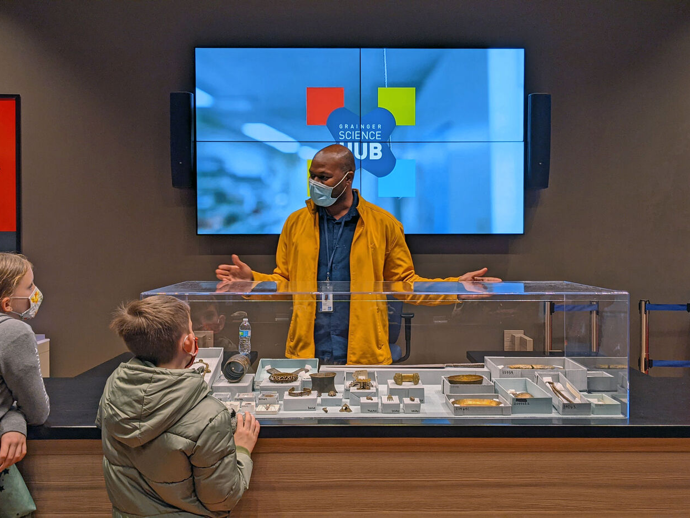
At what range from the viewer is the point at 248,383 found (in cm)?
176

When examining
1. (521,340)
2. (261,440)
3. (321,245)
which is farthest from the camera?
(321,245)

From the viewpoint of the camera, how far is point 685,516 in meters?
1.53

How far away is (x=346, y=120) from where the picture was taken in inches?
142

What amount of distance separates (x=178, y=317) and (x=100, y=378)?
96 centimetres

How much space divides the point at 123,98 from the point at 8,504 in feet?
9.44

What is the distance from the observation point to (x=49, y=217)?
147 inches

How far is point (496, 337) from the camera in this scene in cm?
181

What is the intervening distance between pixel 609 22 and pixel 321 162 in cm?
257

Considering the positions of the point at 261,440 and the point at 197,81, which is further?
the point at 197,81

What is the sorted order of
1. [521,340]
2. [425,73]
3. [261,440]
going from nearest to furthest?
1. [261,440]
2. [521,340]
3. [425,73]

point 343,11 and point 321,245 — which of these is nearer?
point 321,245

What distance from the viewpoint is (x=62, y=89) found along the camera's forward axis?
3.69 m

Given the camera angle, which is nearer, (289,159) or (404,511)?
(404,511)

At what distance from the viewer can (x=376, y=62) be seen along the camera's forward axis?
3.57 meters

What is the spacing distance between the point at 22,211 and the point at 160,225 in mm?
970

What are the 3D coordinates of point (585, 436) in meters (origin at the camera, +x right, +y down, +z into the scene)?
(0.70, 0.52, 1.52)

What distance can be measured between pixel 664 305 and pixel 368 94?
2471mm

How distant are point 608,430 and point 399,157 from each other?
2.44 metres

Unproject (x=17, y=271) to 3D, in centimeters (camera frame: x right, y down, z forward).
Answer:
(-96, 4, 155)

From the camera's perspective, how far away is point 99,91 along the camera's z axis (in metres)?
3.68

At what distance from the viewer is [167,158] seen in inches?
145

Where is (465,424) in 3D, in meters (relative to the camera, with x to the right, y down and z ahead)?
(0.35, 0.49, 1.53)
